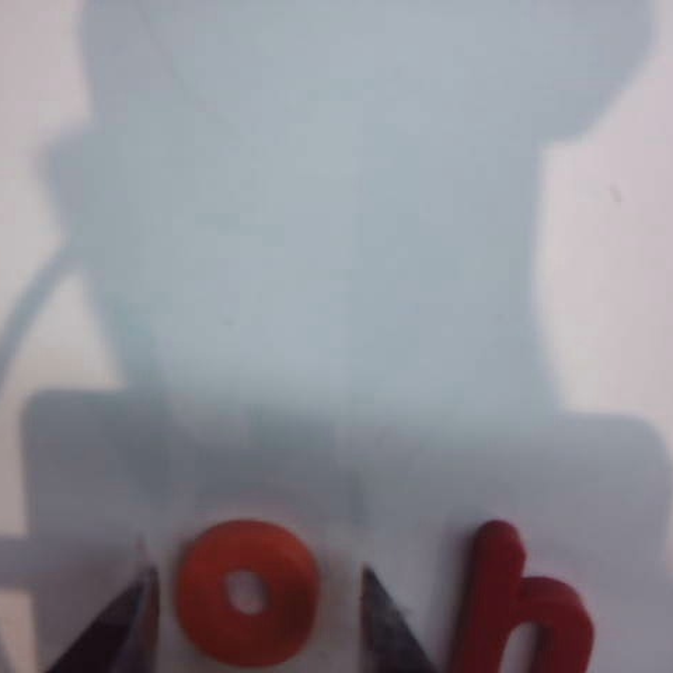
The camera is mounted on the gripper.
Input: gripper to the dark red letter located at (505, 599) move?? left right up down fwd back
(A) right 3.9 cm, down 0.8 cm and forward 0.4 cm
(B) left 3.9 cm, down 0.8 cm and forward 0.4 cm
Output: (A) right 3.9 cm, down 0.8 cm and forward 0.4 cm
